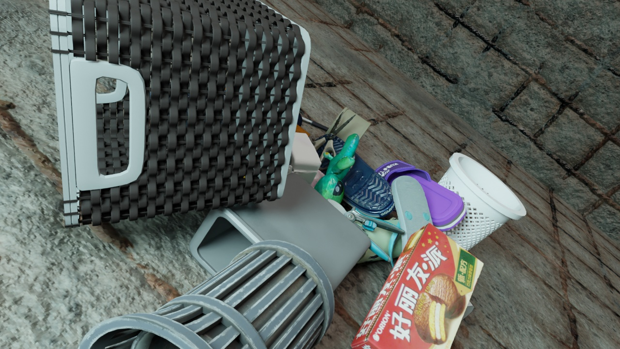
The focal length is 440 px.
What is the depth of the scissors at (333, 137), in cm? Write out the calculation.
Edge pixels: (350, 117), (325, 168)
Physical span parallel to the image plane ≈ 12.5 cm
Span in the image = √((350 - 325)² + (168 - 117)²) = 57 px
Distance from the camera = focal length × physical span / span in the image = 440 × 12.5 / 57 = 96.5 cm
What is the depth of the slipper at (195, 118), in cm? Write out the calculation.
Edge pixels: (147, 126), (252, 126)
Physical span parallel to the image plane ≈ 18.3 cm
Span in the image = 252 - 147 = 105 px
Distance from the camera = focal length × physical span / span in the image = 440 × 18.3 / 105 = 76.7 cm
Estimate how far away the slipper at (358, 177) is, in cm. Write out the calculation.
Edge pixels: (356, 134), (374, 216)
Physical span parallel to the image plane ≈ 18.3 cm
Span in the image = √((374 - 356)² + (216 - 134)²) = 84 px
Distance from the camera = focal length × physical span / span in the image = 440 × 18.3 / 84 = 95.9 cm
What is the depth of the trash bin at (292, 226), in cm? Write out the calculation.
Edge pixels: (190, 241), (369, 240)
Physical span parallel to the image plane ≈ 26.5 cm
Span in the image = √((369 - 190)² + (241 - 240)²) = 179 px
Distance from the camera = focal length × physical span / span in the image = 440 × 26.5 / 179 = 65.1 cm
